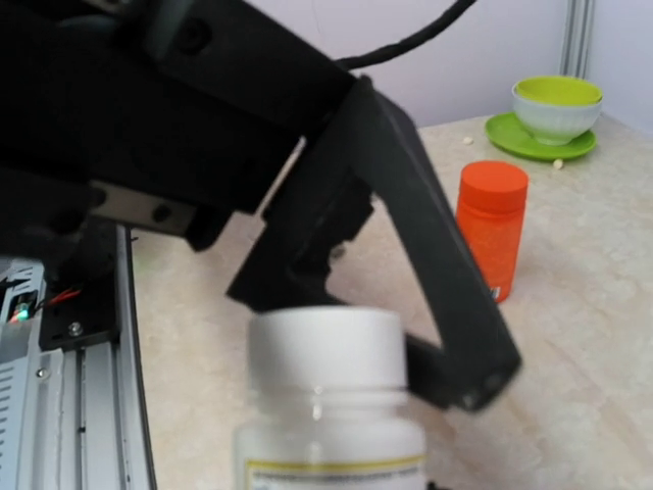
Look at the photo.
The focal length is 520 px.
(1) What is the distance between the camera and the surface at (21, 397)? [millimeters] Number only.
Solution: 356
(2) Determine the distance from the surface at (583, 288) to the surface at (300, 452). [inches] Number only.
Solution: 16.5
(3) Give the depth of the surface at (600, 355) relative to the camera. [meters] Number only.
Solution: 0.358
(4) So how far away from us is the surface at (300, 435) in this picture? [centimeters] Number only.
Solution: 7.3
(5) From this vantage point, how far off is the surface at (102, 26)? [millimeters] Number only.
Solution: 96
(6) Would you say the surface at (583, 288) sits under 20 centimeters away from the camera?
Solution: nope
